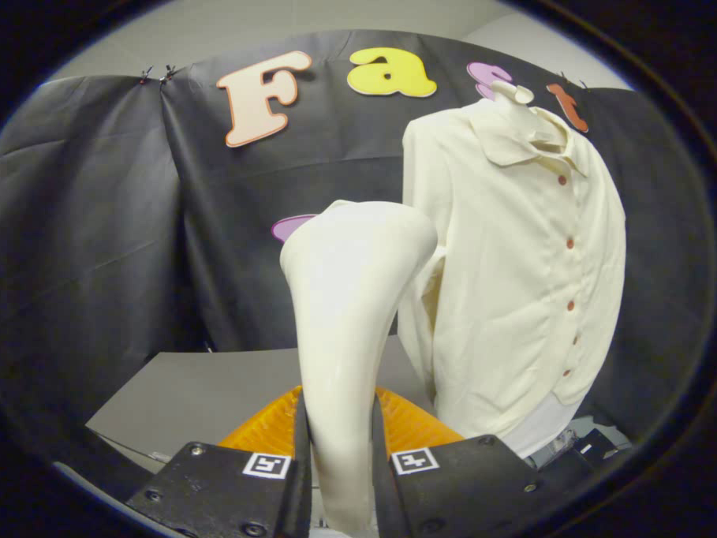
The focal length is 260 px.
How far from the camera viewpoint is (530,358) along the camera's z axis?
11.24 inches

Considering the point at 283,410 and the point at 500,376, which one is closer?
the point at 283,410

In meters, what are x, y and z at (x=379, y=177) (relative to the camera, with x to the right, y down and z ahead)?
(0.049, -0.239, 0.553)

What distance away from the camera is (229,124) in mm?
476

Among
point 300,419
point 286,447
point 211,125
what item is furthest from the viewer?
point 211,125

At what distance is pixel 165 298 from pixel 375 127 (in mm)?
660

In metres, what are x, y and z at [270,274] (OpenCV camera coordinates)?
(-0.219, 0.015, 0.617)

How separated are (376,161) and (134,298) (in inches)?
25.65

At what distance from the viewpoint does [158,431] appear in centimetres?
19.8

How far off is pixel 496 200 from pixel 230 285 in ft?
1.99

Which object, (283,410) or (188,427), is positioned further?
(188,427)

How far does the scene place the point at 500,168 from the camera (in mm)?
246

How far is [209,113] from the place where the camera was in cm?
45.7

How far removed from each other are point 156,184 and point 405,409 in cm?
67.6

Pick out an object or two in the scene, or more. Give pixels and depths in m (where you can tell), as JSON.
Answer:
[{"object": "cream garment steamer", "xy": [348, 319]}, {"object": "grey table", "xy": [201, 394], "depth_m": 0.299}, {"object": "white mannequin torso", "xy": [515, 91]}, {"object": "black cloth wall", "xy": [91, 240]}, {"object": "cream button-front shirt", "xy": [524, 263], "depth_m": 0.266}]

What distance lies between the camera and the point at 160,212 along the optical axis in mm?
452

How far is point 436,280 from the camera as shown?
0.872ft

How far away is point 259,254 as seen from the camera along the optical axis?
599 mm
